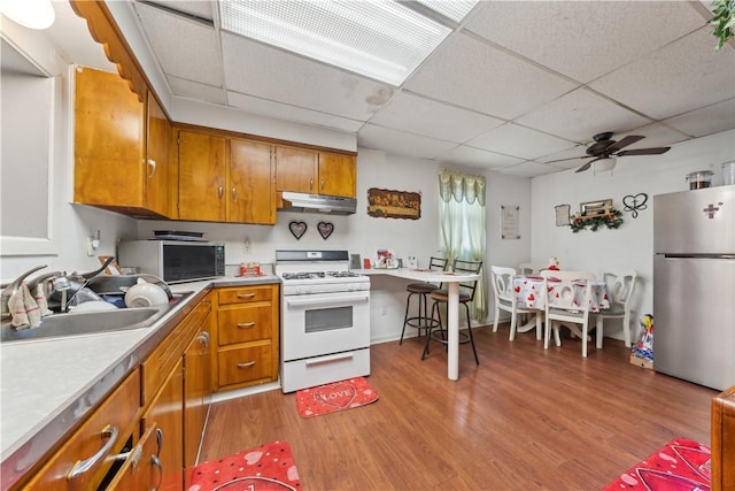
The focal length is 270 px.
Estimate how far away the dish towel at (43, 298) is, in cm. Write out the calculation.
Edge pixels: (37, 284), (48, 315)
Real size ≈ 12.5 cm
Size in the image = √((48 − 37)² + (315 − 284)²) = 33 px
Depth = focal length × real size ÷ size in the image = 270 × 12.5 ÷ 33 = 102.3 cm
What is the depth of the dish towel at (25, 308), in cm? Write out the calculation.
Edge pixels: (24, 282), (24, 328)
Real size ≈ 15.9 cm
Size in the image = 328 − 282 = 46 px
Depth = focal length × real size ÷ size in the image = 270 × 15.9 ÷ 46 = 93.3 cm
